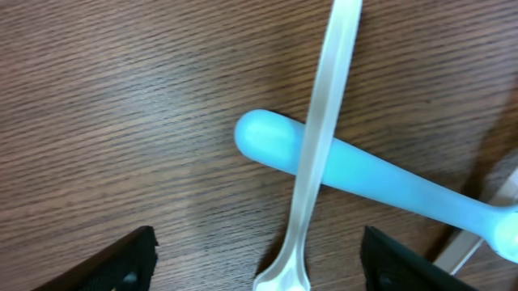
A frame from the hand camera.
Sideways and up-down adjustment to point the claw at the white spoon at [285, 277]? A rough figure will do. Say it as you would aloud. Right one centimetre, down three centimetres.
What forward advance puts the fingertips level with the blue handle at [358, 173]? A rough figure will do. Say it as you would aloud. Two centimetres.
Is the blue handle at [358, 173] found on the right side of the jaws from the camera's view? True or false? True.
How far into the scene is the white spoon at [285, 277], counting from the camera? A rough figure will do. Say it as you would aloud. Twelve centimetres.
